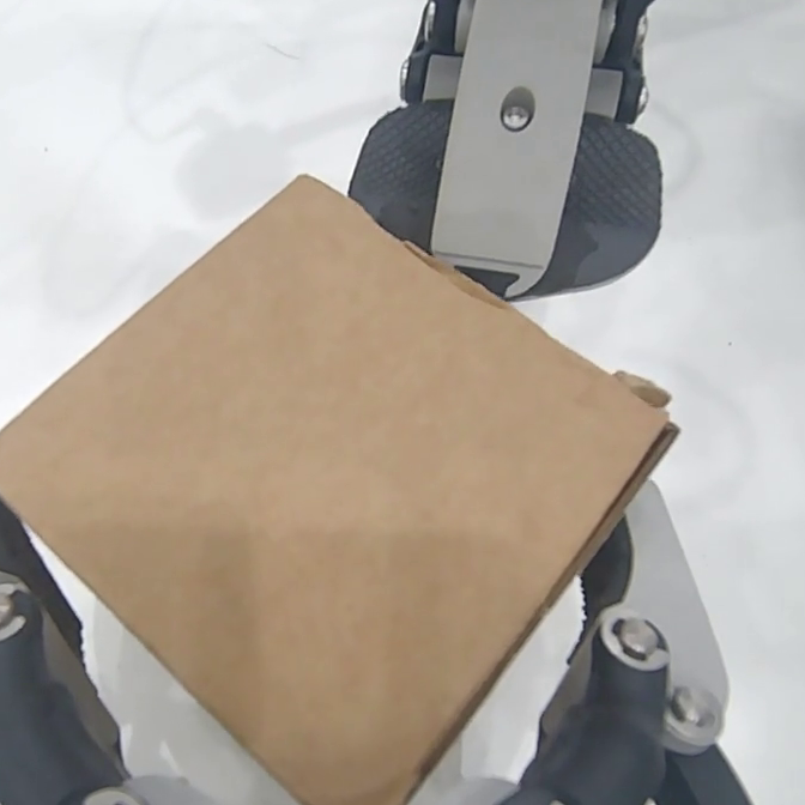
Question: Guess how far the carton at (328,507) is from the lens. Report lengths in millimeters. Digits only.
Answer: 85

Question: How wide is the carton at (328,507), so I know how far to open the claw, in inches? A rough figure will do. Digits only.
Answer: 3

